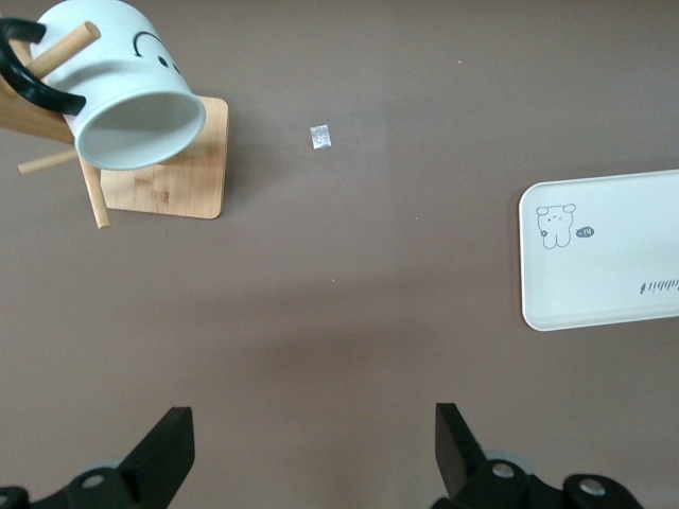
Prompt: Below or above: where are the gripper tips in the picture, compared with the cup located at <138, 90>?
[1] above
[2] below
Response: 2

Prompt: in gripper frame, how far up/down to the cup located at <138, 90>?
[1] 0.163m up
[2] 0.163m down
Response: 1

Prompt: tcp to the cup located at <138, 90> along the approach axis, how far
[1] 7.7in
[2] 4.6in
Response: 2

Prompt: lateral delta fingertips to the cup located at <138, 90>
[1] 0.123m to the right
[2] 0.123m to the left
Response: 2

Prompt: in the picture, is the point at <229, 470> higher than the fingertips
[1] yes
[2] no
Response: 2

